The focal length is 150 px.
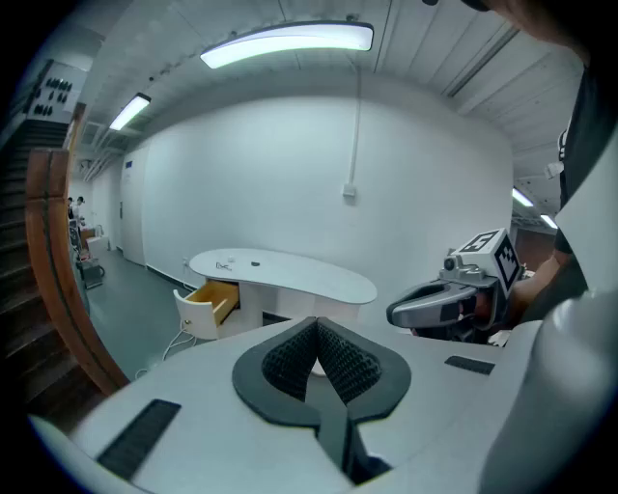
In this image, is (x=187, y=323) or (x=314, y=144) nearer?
(x=187, y=323)

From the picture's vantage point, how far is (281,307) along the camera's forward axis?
136.6 cm

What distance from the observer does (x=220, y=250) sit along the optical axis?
1051 millimetres

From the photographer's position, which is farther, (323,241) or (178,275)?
(178,275)

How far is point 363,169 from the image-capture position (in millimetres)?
1035

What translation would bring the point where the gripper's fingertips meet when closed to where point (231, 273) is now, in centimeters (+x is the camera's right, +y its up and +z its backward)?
(-45.5, -9.5, -62.2)

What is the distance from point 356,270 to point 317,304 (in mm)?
472

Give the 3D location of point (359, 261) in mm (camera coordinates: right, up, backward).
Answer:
(386, -128, -1176)

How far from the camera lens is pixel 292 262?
104.5 centimetres

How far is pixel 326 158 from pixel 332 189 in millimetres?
258

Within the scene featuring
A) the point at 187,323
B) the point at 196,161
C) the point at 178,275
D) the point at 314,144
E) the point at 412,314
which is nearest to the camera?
the point at 412,314

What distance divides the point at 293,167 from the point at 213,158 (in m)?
0.874

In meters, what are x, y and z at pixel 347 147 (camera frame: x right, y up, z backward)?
(0.270, 0.792, -1.015)

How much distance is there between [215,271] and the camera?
716 mm

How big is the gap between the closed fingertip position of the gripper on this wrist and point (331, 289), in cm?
65.2

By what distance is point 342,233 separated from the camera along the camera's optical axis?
1151mm

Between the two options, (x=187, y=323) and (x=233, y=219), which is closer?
(x=187, y=323)

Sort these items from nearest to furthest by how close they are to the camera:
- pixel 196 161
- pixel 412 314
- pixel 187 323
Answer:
pixel 412 314 → pixel 187 323 → pixel 196 161

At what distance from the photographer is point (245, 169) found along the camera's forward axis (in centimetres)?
115.6

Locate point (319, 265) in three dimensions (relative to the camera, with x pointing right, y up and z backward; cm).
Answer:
(4.5, -14.2, -106.6)

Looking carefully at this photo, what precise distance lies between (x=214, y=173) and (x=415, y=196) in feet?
6.066

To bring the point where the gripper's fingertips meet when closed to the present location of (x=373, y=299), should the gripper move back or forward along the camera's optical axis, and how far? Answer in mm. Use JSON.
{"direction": "forward", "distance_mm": 586}

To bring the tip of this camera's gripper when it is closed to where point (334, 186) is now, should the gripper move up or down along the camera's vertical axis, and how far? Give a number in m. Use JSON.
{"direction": "up", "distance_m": 0.525}

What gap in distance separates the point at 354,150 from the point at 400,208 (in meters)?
0.593

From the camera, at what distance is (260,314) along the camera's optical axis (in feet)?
3.351

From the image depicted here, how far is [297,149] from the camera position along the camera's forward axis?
106.8 centimetres

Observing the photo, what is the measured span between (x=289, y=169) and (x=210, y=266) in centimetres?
92.9
